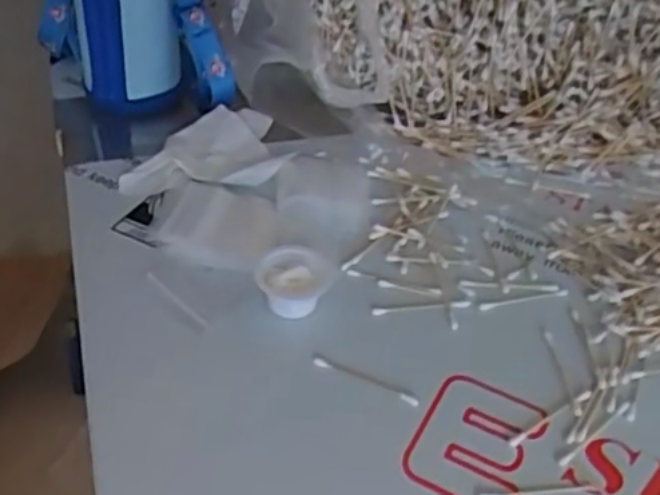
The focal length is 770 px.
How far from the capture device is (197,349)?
1.692 feet

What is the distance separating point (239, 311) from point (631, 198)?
13.84 inches

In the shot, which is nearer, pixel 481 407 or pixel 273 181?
pixel 481 407

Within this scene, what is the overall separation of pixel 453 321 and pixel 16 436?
650 mm

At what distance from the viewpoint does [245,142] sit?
678 mm

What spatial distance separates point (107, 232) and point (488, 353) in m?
0.299

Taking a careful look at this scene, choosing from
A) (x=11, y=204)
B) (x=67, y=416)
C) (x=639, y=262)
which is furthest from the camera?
(x=11, y=204)

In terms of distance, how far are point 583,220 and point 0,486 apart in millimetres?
731

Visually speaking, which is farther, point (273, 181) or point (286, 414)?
point (273, 181)

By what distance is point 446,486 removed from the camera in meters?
0.445

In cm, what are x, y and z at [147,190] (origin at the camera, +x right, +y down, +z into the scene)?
(-14.9, -4.6, 62.6)

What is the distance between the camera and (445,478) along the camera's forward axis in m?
0.450

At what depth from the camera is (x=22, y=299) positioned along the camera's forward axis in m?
1.249

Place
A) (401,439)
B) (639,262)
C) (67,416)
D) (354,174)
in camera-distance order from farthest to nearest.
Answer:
1. (67,416)
2. (354,174)
3. (639,262)
4. (401,439)

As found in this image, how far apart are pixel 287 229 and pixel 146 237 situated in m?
0.109

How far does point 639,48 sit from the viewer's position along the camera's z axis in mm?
743

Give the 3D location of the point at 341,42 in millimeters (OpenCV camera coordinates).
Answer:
(10, -180, 686)

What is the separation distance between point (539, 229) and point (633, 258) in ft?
0.238

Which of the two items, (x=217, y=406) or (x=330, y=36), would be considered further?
(x=330, y=36)

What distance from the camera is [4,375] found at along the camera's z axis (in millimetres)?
975

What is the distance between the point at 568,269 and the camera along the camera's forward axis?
23.43 inches

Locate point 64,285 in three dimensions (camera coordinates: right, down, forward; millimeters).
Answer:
(-437, 63, 1248)

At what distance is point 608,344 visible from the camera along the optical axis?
53.4 cm
